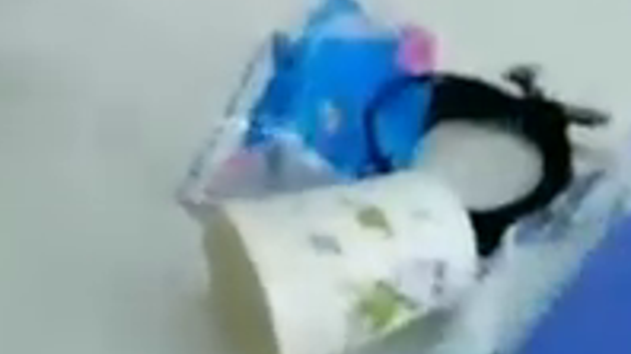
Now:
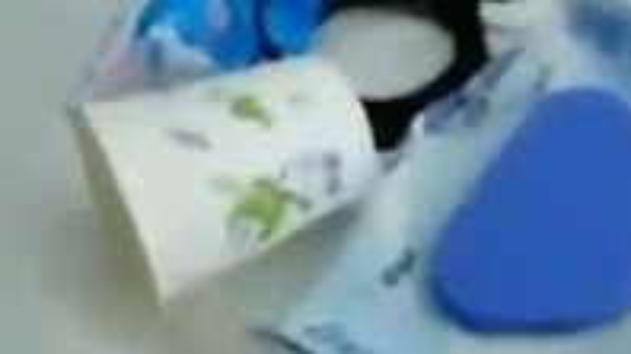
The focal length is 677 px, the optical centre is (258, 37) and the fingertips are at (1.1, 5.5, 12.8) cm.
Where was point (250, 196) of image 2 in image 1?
[369, 295]
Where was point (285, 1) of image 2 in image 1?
[392, 111]
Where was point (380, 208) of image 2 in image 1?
[473, 312]
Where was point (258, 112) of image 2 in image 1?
[382, 222]
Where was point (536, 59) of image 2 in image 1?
[616, 181]
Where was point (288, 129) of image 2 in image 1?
[406, 238]
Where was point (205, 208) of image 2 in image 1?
[331, 305]
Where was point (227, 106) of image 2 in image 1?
[355, 215]
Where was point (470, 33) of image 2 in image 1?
[557, 151]
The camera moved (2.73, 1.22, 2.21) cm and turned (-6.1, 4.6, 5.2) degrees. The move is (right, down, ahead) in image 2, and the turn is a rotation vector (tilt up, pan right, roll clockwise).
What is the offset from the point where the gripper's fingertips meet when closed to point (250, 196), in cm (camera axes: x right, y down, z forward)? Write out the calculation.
Match in image 1: (369, 295)
Lens distortion: too large to triangulate
Depth ≈ 18.9 cm
Right of the camera = (x - centre x) × depth / focal length = (250 - 258) × 18.9 / 677 = -0.2 cm
Down from the camera = (y - centre y) × depth / focal length = (196 - 37) × 18.9 / 677 = 4.4 cm
From the fingertips = (right, down, depth) - fingertips = (-0.2, 4.4, 18.9) - (1.1, 5.5, 12.8) = (-1.3, -1.1, 6.1) cm
Between the fingers? no
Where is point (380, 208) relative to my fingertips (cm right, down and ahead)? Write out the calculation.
Match in image 1: (473, 312)
Lens distortion: too large to triangulate
Depth ≈ 21.8 cm
Right of the camera ≈ 4.1 cm
Down from the camera ≈ 5.7 cm
From the fingertips = (right, down, depth) - fingertips = (4.1, 5.7, 21.8) - (1.1, 5.5, 12.8) = (3.0, 0.2, 9.0) cm
Between the fingers? no
